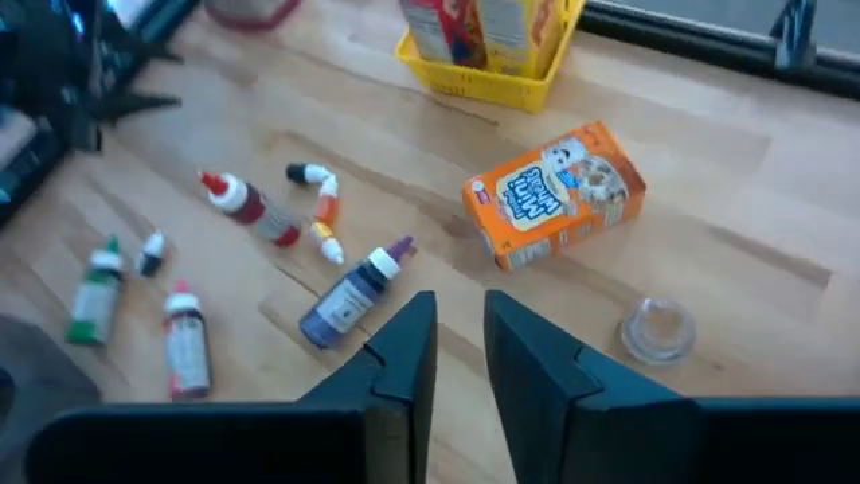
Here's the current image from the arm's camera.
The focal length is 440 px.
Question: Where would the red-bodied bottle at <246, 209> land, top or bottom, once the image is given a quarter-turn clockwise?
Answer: top

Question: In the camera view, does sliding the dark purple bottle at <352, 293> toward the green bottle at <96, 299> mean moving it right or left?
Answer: left

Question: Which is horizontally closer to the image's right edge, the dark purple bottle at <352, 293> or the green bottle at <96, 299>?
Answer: the dark purple bottle

